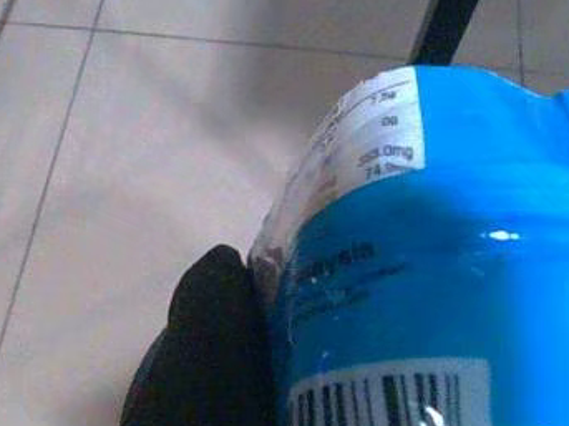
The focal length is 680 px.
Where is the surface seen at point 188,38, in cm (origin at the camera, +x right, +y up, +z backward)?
(-12.6, 22.4, -86.5)

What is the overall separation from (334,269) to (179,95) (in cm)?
79.0

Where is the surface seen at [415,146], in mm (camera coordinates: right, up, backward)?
(13, 7, -71)

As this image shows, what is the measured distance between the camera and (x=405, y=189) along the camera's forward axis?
67mm

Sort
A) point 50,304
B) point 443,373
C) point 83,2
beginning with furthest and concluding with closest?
point 83,2, point 50,304, point 443,373

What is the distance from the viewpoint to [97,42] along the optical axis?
0.855 meters

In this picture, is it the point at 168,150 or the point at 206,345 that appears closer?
the point at 206,345

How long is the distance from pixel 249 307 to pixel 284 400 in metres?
0.015

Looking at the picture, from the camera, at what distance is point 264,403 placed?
0.218 ft

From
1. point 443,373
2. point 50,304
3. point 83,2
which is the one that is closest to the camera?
point 443,373

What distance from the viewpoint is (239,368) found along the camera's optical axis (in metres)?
0.068

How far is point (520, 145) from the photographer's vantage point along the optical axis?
2.90 inches

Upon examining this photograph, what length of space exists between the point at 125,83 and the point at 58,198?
174 millimetres

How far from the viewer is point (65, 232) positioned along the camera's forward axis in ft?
2.431

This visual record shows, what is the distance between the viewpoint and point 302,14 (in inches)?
34.99

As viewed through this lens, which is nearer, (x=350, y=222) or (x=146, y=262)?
(x=350, y=222)

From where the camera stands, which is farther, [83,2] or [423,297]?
[83,2]

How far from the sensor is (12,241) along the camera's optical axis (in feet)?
2.396

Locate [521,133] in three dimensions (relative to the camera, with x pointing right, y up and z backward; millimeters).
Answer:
(25, 8, -75)

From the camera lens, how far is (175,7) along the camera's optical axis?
88.3 cm

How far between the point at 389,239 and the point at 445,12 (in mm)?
394

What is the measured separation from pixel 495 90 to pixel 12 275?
2.352 ft

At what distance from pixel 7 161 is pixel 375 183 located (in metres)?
0.787
